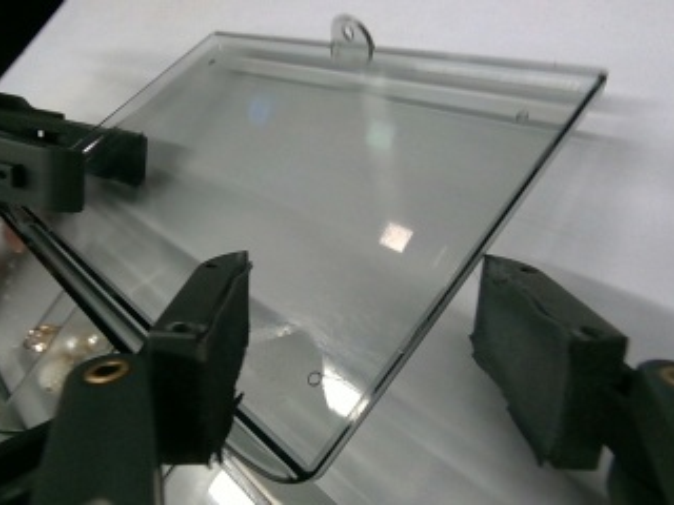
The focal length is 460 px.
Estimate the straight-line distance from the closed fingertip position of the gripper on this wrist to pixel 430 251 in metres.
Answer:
0.04

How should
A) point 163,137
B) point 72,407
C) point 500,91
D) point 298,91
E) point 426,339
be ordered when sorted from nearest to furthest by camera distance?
point 72,407 < point 426,339 < point 500,91 < point 298,91 < point 163,137

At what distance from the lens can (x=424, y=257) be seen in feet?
0.46

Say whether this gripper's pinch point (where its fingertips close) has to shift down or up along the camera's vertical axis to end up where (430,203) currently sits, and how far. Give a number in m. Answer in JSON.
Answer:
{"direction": "up", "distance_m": 0.022}

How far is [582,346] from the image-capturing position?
0.216 feet

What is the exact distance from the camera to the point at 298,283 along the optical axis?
156mm

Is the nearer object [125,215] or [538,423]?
[538,423]

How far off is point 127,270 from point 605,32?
202 mm

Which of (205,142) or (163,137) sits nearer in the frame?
(205,142)

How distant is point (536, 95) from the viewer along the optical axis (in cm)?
15.0

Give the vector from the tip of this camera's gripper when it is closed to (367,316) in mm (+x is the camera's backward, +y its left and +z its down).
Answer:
(-26, -5, 13)

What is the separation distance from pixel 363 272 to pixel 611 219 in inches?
2.74

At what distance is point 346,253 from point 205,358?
0.09 m

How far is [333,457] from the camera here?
122 millimetres

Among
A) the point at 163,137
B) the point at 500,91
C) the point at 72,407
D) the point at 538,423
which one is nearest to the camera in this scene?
the point at 72,407

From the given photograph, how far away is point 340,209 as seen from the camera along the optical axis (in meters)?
0.16

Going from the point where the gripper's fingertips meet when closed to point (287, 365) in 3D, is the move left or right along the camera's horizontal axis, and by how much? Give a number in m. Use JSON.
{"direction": "left", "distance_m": 0.019}

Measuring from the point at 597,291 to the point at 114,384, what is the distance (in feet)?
0.36

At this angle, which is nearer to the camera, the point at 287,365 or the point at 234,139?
the point at 287,365

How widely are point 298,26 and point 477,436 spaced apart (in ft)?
0.69

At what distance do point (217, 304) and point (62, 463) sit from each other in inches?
1.29

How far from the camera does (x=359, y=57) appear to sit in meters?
0.20

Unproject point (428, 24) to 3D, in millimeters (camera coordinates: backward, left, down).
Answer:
(-190, -38, -94)

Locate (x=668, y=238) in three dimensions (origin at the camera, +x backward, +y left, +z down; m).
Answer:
(-0.113, -0.080, -0.003)

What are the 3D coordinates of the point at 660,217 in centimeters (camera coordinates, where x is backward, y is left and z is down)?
(-11.6, -8.0, -0.9)

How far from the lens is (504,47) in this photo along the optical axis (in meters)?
0.17

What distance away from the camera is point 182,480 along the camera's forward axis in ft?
0.45
